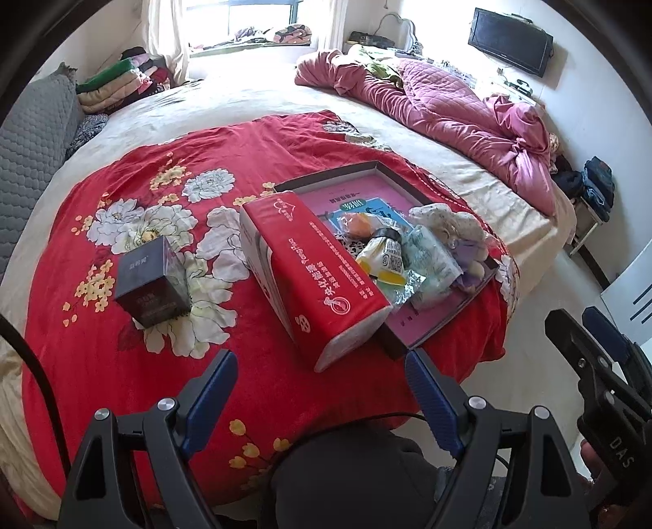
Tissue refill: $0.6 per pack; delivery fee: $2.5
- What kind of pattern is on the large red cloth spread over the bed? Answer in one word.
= floral
- Which is further off, the shallow pink-lined tray located at x=401, y=185 or the dark cube box located at x=153, y=281?
= shallow pink-lined tray
- Find the distance between the point located at x=359, y=224 and the camera. Give it in inches. Digits only.
= 11.9
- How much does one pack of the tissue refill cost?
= $0.6 per pack
- What margin of depth does the yellow pouch located at x=383, y=256 have over the red tissue pack located at x=322, y=273? Give it in inches. Digits only.
= 1.6
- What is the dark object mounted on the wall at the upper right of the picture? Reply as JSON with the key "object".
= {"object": "television"}
- At what distance from the camera does the crumpled pink quilt located at x=448, y=106 appear? Give it in inches. Digits only.
= 24.6
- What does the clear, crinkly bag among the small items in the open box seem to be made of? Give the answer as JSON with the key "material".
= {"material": "plastic"}
